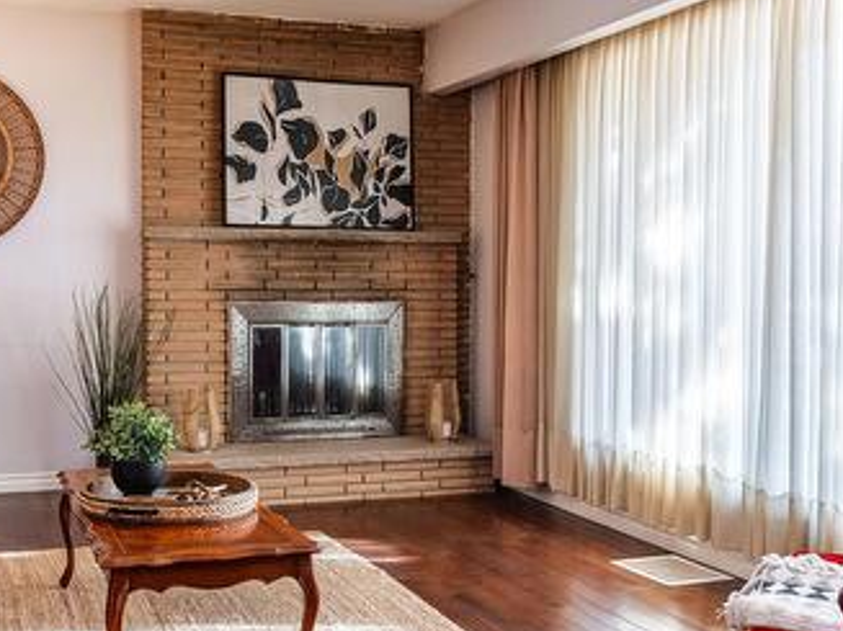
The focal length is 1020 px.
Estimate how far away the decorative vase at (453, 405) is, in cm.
599.6
